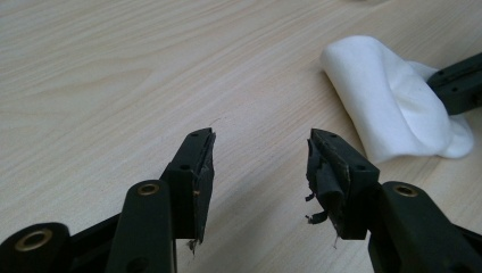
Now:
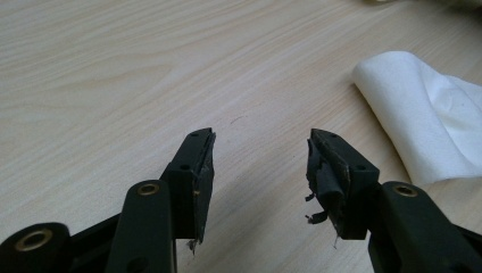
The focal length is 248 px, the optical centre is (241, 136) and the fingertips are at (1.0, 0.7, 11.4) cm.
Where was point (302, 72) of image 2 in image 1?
[283, 71]
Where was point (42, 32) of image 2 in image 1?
[21, 39]
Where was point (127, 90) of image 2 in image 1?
[106, 95]
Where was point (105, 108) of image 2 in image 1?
[83, 113]
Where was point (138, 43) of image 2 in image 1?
[118, 48]
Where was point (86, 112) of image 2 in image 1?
[64, 117]
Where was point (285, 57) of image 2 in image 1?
[266, 57]
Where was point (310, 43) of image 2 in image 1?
[292, 42]
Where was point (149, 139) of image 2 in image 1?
[128, 143]
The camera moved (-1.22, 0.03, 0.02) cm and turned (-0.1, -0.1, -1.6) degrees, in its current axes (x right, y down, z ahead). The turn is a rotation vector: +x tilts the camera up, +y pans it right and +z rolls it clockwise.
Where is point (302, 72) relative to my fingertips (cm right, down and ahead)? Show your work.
In image 1: (283, 71)
Lens distortion: small
Corrected for the turn = (283, 71) rotated by (0.1, 0.1, 1.6) degrees = (285, 72)
Parallax in x = 285 - 302 = -17 px
Pixels from centre = 285 - 241 = 44 px
Depth = (focal length * move right - pixels from centre * move ahead) / parallax = (248 * (-1.22) - 44 * 0.02) / (-17) = (-302.56 - 0.88) / (-17) = -303.44 / (-17) = 17.8 cm
Right of the camera = (x - centre x) * depth / focal length = (302 - 241) * 17.8 / 248 = 4.4 cm
Down from the camera = (y - centre y) * depth / focal length = (72 - 136) * 17.8 / 248 = -4.6 cm
From the fingertips = (right, down, depth) - fingertips = (4.4, -4.6, 17.8) - (1.0, 0.7, 11.4) = (3.4, -5.3, 6.4) cm
Between the fingers? no
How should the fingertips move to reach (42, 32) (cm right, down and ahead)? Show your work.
In image 1: (21, 39)
Lens distortion: small
Corrected for the turn = (21, 39) rotated by (0.1, 0.1, 1.6) degrees = (24, 33)
Parallax in x = 24 - 42 = -18 px
Pixels from centre = 24 - 241 = -217 px
Depth = (focal length * move right - pixels from centre * move ahead) / parallax = (248 * (-1.22) - (-217) * 0.02) / (-18) = (-302.56 - (-4.34)) / (-18) = -298.22 / (-18) = 16.6 cm
Right of the camera: about -13.5 cm
Down from the camera: about -7.1 cm
From the fingertips = (right, down, depth) - fingertips = (-13.5, -7.1, 16.6) - (1.0, 0.7, 11.4) = (-14.5, -7.8, 5.2) cm
Between the fingers? no
